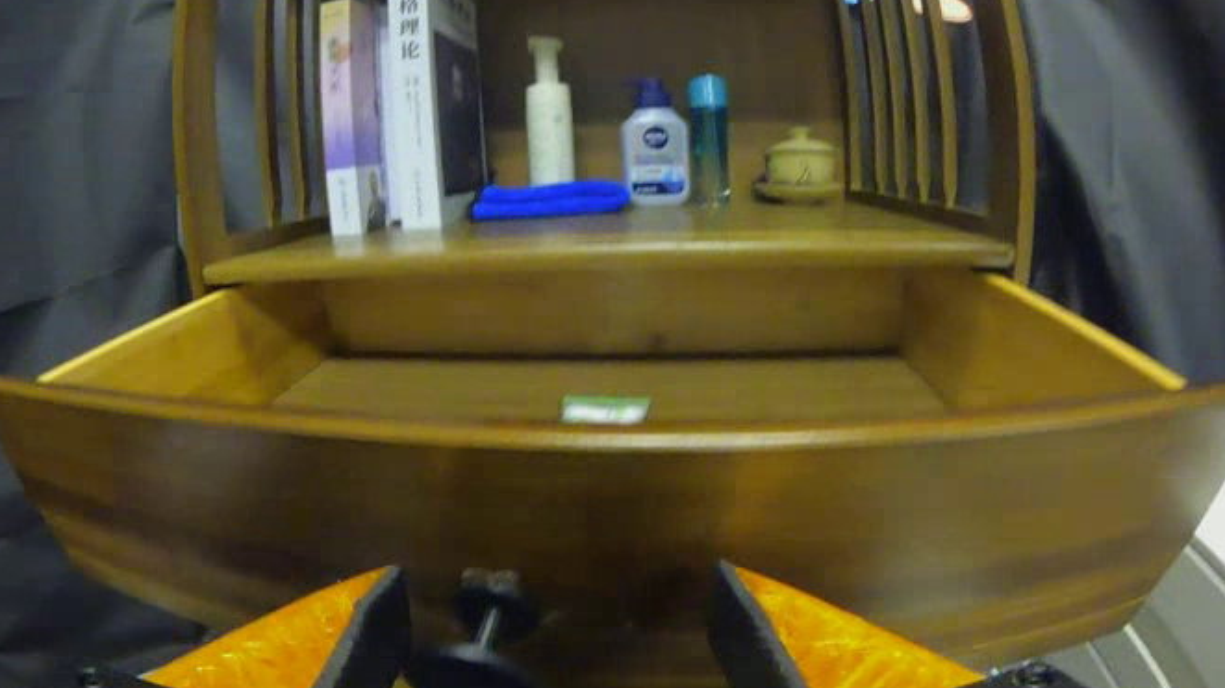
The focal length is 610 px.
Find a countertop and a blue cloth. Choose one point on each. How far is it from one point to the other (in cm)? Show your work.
Countertop: pixel (632, 238), depth ~ 35.6 cm
Blue cloth: pixel (551, 199), depth ~ 50.6 cm
Gap in the image plane ~ 8.7 cm
Depth gap = 50.6 - 35.6 = 15.0 cm
Straight-line distance = sqrt(gap in the image plane**2 + depth gap**2) = sqrt(8.7**2 + 15.0**2) = 17.3 cm
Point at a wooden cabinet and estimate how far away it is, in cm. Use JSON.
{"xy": [595, 19], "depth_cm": 58.9}
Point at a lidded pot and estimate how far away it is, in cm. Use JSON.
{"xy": [799, 164], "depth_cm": 52.0}
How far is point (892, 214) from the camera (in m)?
0.459
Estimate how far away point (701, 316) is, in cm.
44.7
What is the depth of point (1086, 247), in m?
0.742
